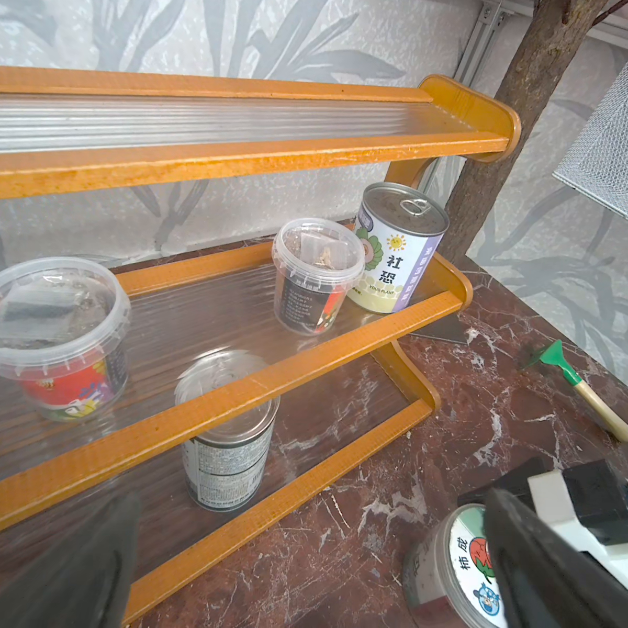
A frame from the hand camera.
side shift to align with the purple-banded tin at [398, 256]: 7.3 cm to the right
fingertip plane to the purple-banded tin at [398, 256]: 21.0 cm
